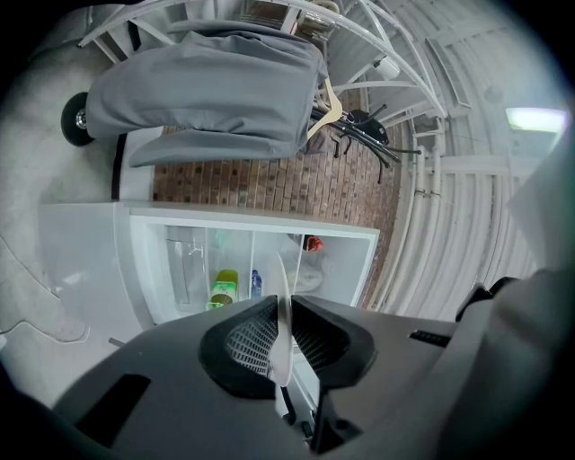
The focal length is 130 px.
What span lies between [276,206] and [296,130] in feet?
1.74

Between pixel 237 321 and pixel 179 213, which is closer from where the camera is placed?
pixel 237 321

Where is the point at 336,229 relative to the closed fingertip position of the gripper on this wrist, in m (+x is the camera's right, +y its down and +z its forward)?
(0.154, -0.055, 0.295)

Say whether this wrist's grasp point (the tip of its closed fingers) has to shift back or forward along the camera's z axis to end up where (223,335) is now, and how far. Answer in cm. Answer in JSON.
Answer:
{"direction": "back", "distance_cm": 5.8}

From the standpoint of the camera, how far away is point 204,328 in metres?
0.05

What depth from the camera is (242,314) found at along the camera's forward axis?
0.237 feet

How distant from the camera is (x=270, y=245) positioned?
0.80 meters

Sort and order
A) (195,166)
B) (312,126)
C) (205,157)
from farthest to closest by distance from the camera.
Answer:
(195,166) → (312,126) → (205,157)

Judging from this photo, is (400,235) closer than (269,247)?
No

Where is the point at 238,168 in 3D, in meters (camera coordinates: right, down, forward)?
(-0.284, -0.382, 0.773)

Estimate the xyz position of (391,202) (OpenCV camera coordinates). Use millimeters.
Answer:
(1101, -284, 1171)

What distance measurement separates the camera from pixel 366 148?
0.97m

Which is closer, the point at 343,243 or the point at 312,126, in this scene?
the point at 312,126

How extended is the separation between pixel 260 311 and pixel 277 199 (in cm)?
83.8

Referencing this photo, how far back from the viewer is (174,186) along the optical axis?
0.69 metres

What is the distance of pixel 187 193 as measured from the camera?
28.42 inches

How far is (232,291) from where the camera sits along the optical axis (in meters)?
0.53

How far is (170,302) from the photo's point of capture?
0.41 meters

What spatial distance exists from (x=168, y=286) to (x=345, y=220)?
3.867 feet

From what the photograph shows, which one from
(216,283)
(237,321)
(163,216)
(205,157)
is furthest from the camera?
(216,283)

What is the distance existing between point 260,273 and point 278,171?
668 mm

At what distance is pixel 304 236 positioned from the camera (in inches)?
21.18

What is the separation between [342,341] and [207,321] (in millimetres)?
73

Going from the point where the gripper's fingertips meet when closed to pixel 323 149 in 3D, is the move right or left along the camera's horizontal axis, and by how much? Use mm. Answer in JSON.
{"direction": "right", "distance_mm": 150}

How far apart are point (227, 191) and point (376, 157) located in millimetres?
1298

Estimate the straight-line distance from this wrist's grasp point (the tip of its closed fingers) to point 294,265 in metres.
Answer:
0.66

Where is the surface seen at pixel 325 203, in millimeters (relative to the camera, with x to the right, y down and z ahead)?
(307, -198, 974)
